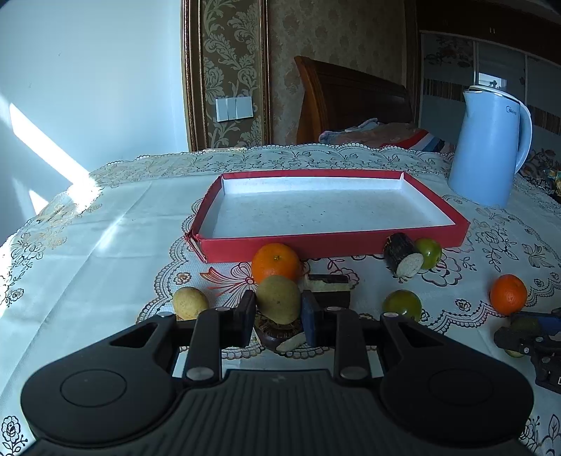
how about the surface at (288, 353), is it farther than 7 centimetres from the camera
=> yes
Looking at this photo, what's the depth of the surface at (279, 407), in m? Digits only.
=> 0.049
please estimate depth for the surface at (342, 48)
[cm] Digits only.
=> 137.1
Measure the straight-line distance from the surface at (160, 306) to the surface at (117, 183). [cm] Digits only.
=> 41.2
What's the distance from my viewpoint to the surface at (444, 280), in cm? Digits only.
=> 23.4
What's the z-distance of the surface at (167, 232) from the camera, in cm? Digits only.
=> 31.9
